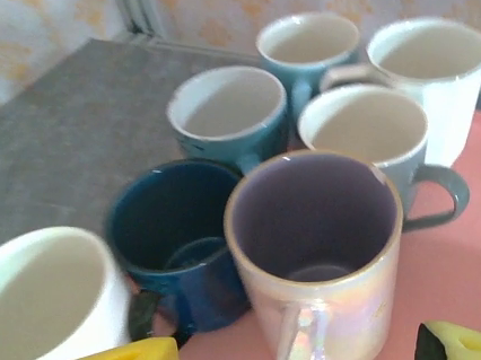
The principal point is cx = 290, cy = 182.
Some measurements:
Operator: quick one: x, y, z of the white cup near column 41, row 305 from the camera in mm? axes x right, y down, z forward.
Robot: (-136, 67, 241)
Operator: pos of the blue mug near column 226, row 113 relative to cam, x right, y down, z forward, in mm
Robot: (-49, -53, 340)
